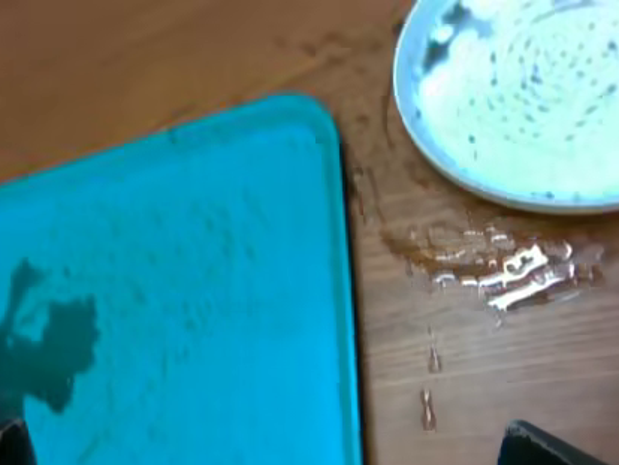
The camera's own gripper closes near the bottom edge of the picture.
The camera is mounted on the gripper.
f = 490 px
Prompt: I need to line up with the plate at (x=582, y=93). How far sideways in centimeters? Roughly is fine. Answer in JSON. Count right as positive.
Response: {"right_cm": 16}

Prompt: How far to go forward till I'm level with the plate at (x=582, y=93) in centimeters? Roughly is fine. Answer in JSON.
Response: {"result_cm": 19}

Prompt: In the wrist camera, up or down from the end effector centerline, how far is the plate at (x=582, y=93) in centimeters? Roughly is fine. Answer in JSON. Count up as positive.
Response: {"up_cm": 5}

